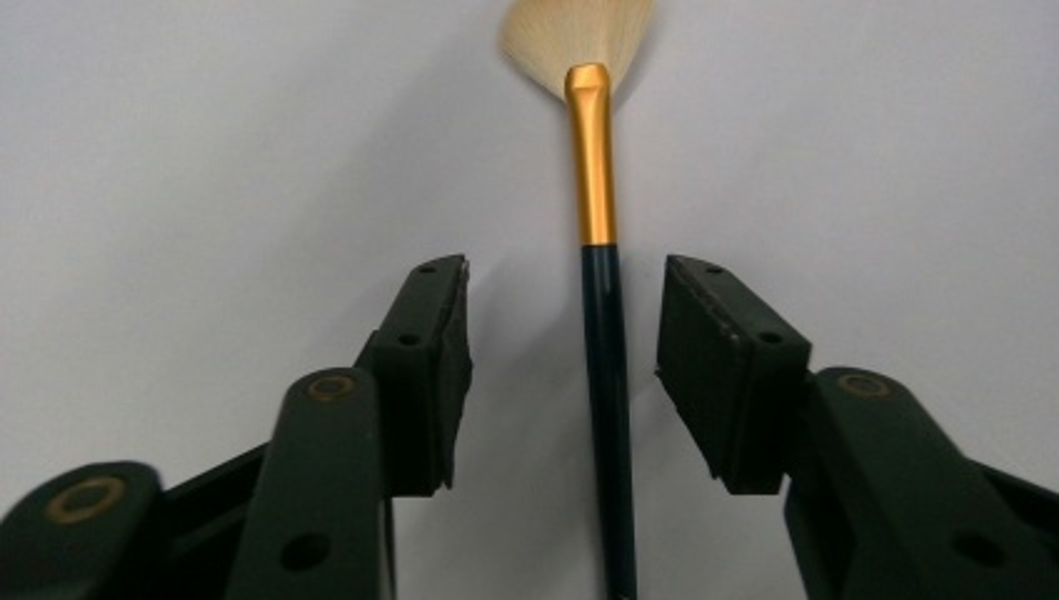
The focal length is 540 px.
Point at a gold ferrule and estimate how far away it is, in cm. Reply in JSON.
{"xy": [585, 78], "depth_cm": 10.5}
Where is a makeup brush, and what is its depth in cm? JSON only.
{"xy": [568, 38], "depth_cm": 10.8}
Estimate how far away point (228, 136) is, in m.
0.110
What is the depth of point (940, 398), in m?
0.112
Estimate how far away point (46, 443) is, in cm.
11.1
